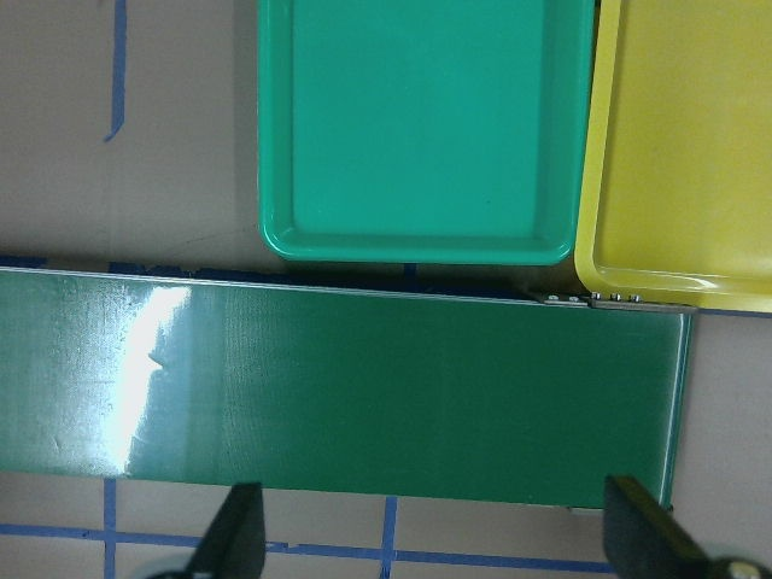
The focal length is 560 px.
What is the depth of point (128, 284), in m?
0.399
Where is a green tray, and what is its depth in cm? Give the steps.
Position in the image: (425, 121)
Endpoints: (259, 132), (585, 132)
Size in the image = 585 - 259 = 326 px
Physical size ≈ 25.0 cm
Depth = focal length × physical size / size in the image = 560 × 25.0 / 326 = 42.9 cm
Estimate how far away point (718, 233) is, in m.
0.465
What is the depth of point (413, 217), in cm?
46.1
